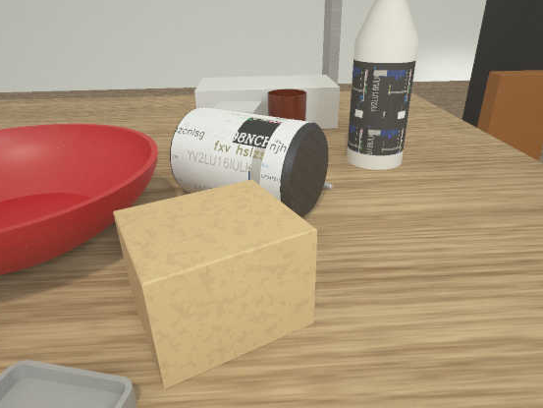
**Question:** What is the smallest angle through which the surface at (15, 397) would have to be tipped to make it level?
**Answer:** 0°

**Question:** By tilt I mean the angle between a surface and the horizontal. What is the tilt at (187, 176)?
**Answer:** 78°

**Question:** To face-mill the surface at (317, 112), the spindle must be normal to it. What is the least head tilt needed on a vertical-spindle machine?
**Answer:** 90°

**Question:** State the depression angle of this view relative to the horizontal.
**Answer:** 27°

